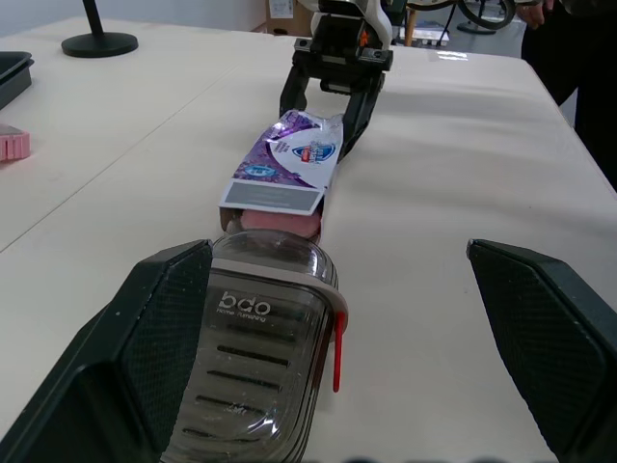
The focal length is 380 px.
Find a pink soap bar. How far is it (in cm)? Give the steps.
Position in the image: (13, 139)
Endpoints: (14, 128), (14, 159)
Size in pixels = 159 - 128 = 31 px
Physical size ≈ 2.6 cm
Depth = focal length × physical size / size in pixels = 380 × 2.6 / 31 = 31.9 cm
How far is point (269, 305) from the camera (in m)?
0.150
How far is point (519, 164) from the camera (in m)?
0.330
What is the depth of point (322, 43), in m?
0.276
